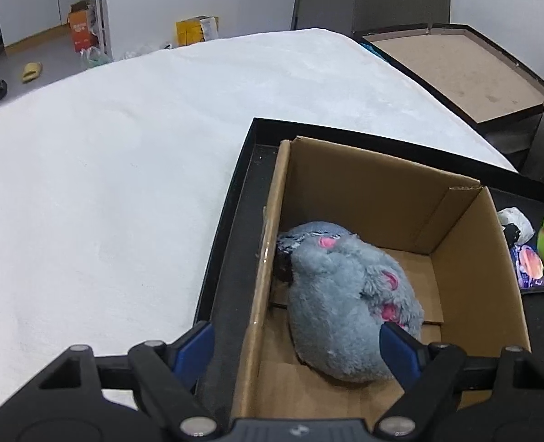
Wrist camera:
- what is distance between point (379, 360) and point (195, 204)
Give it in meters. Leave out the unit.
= 0.210
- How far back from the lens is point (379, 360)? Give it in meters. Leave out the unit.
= 0.163
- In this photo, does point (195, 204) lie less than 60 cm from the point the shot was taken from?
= yes
